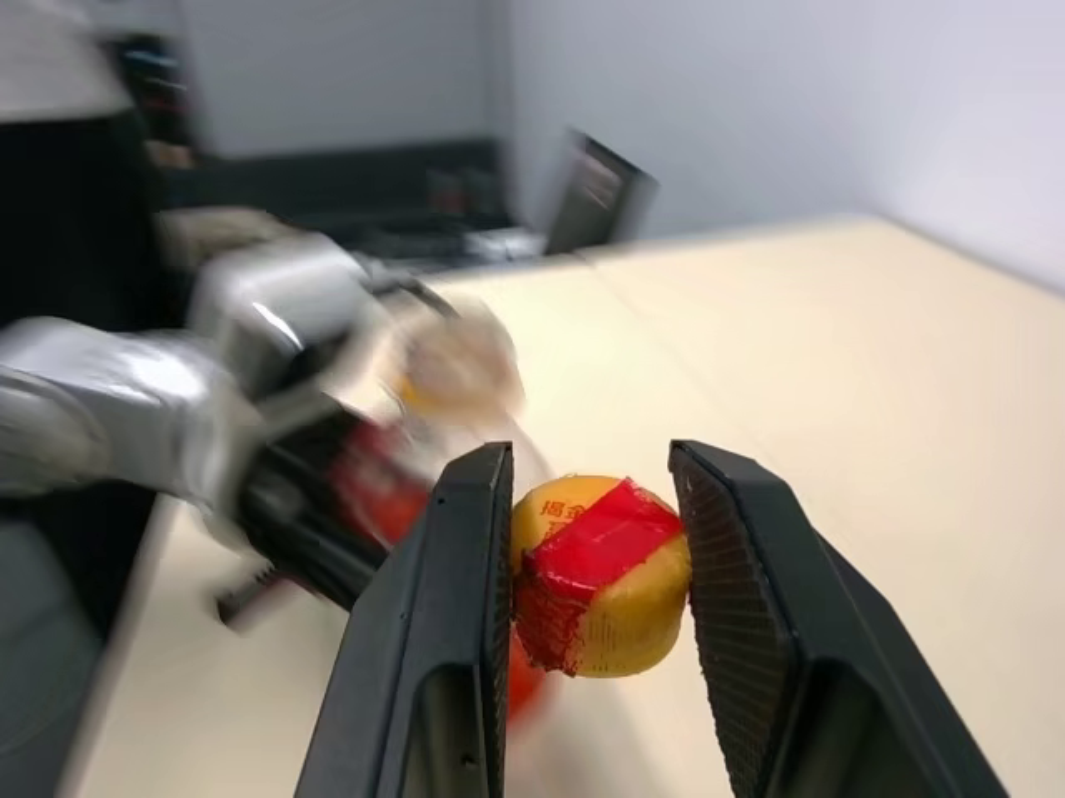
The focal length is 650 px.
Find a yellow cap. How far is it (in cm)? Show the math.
Position in the image: (599, 574)
Endpoints: (602, 476), (602, 677)
Size in pixels = 677 − 476 = 201 px
Physical size ≈ 2.8 cm
Depth = focal length × physical size ÷ size in pixels = 650 × 2.8 ÷ 201 = 9.1 cm
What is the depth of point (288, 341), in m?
0.18
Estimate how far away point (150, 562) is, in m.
0.36
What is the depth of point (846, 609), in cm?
6.4
